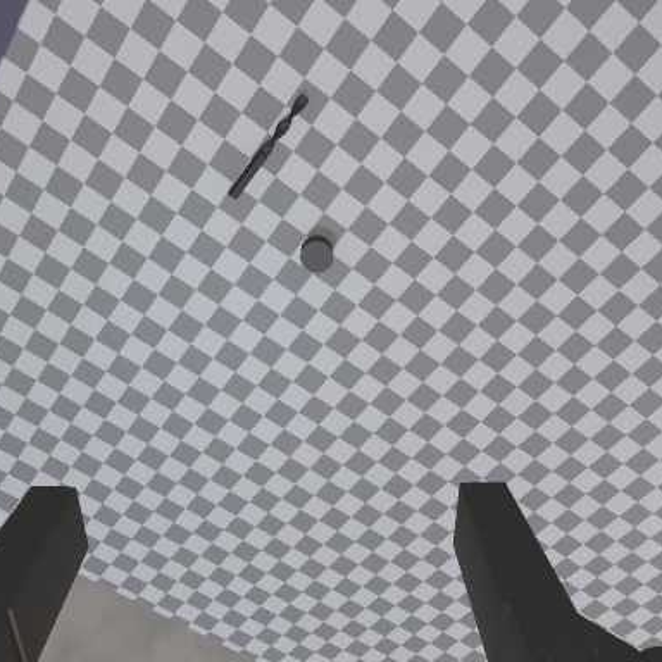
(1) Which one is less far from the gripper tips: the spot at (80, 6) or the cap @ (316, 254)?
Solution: The cap @ (316, 254).
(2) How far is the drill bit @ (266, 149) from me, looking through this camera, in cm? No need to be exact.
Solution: Approximately 37 centimeters.
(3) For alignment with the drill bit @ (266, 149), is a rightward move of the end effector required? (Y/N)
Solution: N.
